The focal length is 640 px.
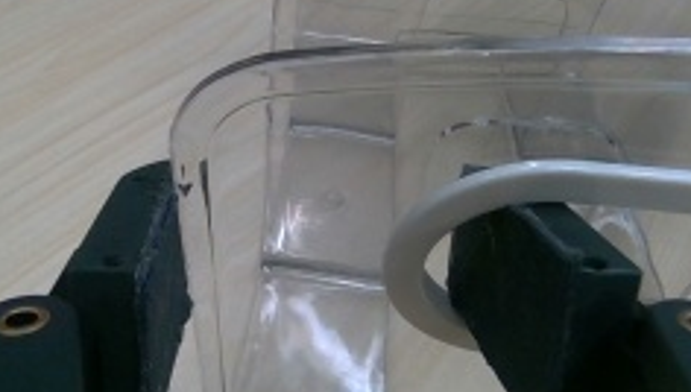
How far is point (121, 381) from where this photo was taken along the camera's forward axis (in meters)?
0.073

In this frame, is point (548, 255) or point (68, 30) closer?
point (548, 255)

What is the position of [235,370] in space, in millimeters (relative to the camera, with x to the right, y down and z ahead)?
(-35, 55, 202)

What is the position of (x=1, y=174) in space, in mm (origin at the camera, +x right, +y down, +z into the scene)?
(-146, -9, 253)

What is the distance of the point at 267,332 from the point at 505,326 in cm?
13.8

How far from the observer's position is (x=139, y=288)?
0.070m

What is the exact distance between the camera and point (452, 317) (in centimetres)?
10.4

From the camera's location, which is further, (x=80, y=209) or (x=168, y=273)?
(x=80, y=209)

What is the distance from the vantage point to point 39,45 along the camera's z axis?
1.050ft

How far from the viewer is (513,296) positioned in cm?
8.6

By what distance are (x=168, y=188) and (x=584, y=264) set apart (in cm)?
5.5

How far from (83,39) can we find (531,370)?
0.314m

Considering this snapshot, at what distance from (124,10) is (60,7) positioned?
0.039 meters

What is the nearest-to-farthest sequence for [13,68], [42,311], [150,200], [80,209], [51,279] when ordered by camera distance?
[42,311]
[150,200]
[51,279]
[80,209]
[13,68]

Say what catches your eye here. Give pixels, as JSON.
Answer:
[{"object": "clear wall", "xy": [232, 255]}]

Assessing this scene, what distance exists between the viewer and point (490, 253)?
0.093 metres

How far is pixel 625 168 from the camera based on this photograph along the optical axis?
88mm

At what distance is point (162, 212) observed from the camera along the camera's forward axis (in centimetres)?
8.4
